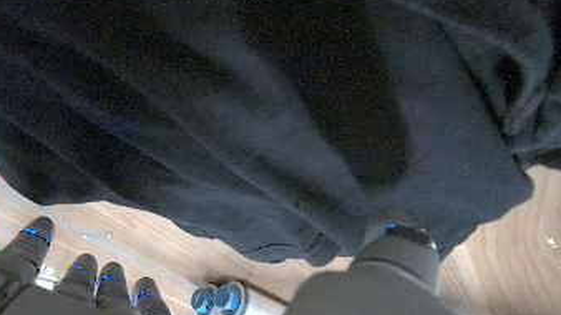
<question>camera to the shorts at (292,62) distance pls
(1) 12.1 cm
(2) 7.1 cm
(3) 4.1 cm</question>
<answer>1</answer>
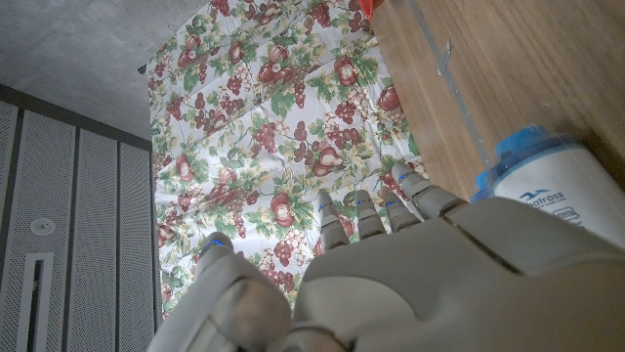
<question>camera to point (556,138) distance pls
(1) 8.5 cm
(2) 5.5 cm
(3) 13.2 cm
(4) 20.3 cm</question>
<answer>3</answer>
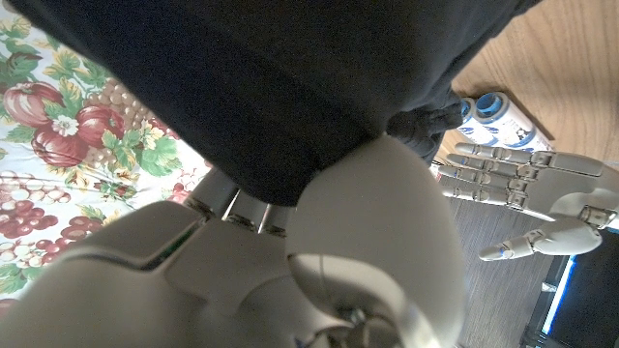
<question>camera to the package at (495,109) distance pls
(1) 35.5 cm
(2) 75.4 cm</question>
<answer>1</answer>
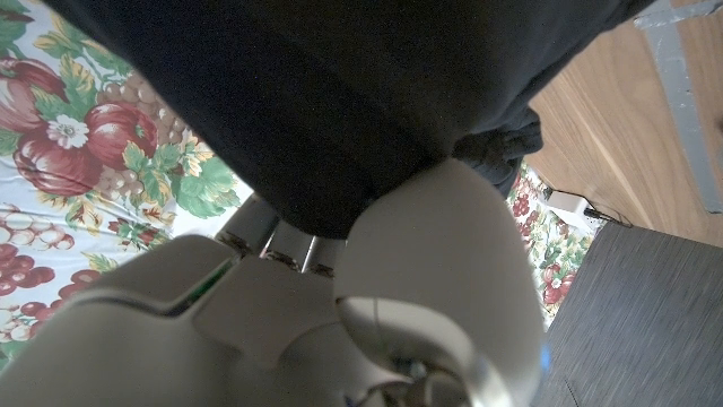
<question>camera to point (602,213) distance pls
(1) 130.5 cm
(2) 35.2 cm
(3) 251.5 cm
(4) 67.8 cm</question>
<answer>4</answer>
